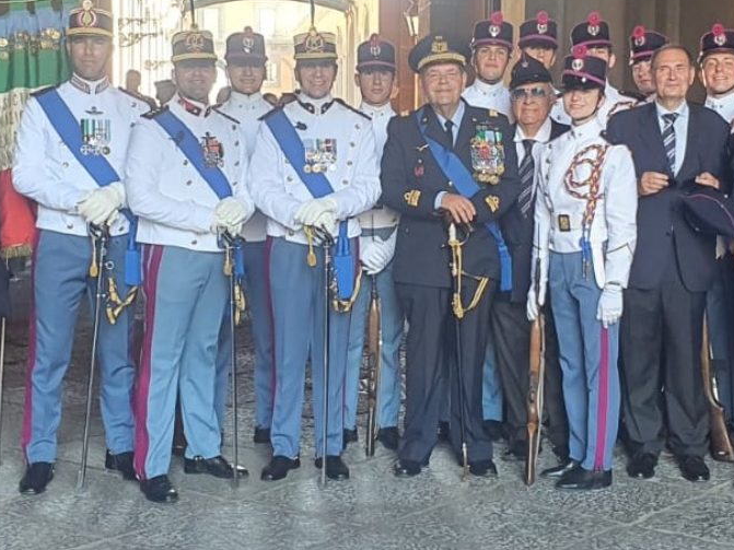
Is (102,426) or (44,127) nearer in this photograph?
(44,127)

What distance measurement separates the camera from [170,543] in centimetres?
494

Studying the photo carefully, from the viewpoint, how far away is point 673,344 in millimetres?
6048

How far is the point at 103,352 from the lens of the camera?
5866 millimetres

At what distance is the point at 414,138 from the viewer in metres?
5.92

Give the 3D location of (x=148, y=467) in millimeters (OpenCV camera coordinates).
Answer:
(-945, 831, 5612)

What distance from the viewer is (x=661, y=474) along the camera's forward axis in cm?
597

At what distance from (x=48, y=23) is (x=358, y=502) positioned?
2831 millimetres

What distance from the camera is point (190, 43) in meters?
5.75

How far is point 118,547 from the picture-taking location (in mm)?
4896

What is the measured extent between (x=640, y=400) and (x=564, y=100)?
4.84ft

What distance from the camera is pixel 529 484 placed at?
579 centimetres

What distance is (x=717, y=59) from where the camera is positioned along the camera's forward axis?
6409 mm

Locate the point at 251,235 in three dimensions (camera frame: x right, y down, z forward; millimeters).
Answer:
(-579, -197, 6493)

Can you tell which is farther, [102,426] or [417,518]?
[102,426]

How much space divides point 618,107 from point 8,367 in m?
4.86

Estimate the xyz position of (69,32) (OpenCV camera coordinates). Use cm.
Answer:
(-131, -107, 575)

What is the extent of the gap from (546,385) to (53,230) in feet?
8.12

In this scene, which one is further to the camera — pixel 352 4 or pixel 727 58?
pixel 352 4

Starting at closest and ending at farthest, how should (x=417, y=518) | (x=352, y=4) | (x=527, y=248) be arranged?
(x=417, y=518) < (x=527, y=248) < (x=352, y=4)

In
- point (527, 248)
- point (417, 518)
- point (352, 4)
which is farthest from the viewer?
point (352, 4)

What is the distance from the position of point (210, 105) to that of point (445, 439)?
2.06 metres

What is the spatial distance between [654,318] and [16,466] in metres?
3.09
